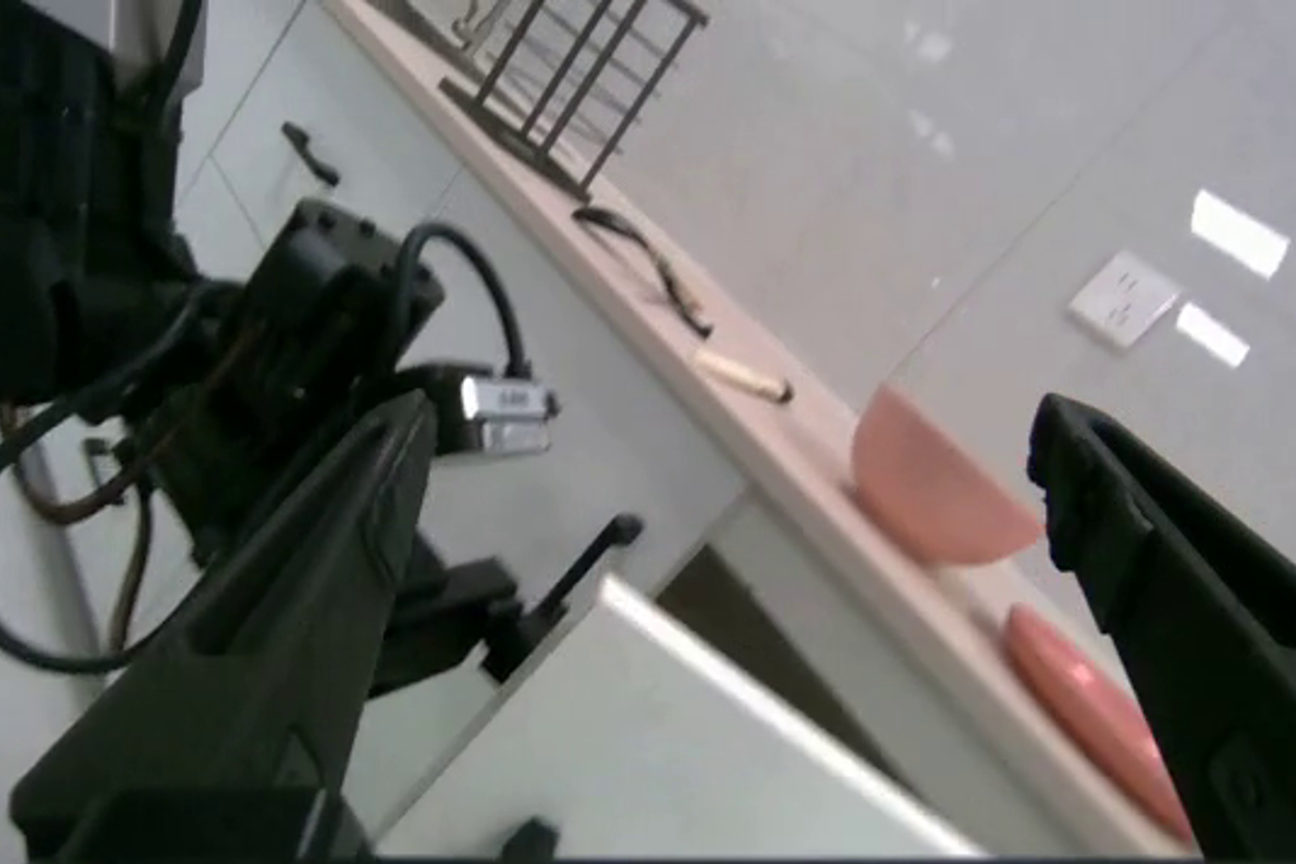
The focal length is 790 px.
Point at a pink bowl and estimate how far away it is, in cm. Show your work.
Location: (933, 498)
Endpoints: (857, 431), (997, 559)
Span in pixels = √((997 - 857)² + (559 - 431)²) = 190 px
Physical span ≈ 11.8 cm
Depth = focal length · physical span / span in pixels = 790 · 11.8 / 190 = 49.1 cm
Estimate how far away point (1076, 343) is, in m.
0.948
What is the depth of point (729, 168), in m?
1.277
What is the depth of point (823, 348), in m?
1.132
